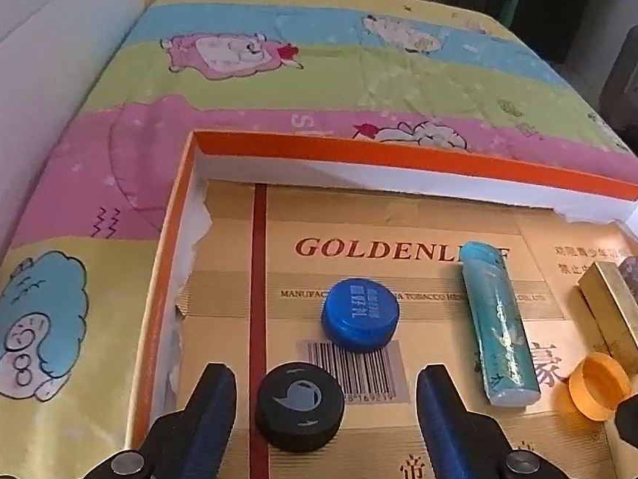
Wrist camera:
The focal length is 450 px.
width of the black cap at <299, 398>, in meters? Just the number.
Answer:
0.029
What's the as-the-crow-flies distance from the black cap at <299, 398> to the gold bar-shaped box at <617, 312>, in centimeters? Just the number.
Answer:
16.4
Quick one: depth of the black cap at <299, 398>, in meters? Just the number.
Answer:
0.143
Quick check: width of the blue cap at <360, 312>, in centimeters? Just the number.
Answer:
2.9
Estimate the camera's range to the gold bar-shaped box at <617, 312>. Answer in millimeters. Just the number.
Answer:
194
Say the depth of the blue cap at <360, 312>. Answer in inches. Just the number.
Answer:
6.7
